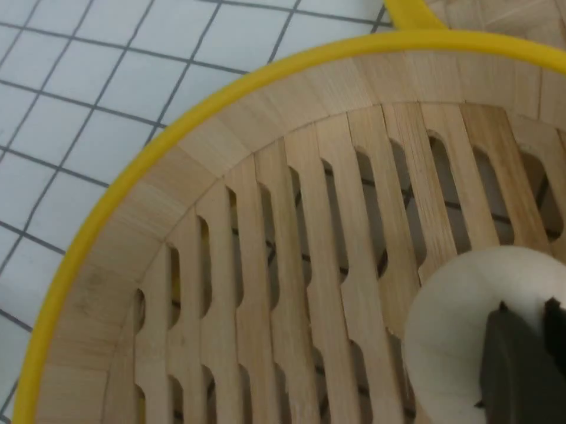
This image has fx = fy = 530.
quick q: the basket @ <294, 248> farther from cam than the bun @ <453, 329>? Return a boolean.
True
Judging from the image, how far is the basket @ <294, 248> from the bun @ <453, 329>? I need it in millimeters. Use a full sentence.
As the crow flies, the basket @ <294, 248> to the bun @ <453, 329> is 91 mm.
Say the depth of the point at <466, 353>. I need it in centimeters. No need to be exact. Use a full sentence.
From the viewpoint of this photo, the point at <466, 353> is 12 cm away.
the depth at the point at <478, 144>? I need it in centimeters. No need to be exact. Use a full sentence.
The z-distance from the camera to the point at <478, 144> is 18 cm.
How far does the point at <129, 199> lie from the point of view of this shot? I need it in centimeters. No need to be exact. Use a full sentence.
Along the camera's viewing axis, the point at <129, 199> is 20 cm out.
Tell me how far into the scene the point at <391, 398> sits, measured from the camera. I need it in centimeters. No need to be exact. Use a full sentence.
Along the camera's viewing axis, the point at <391, 398> is 17 cm out.
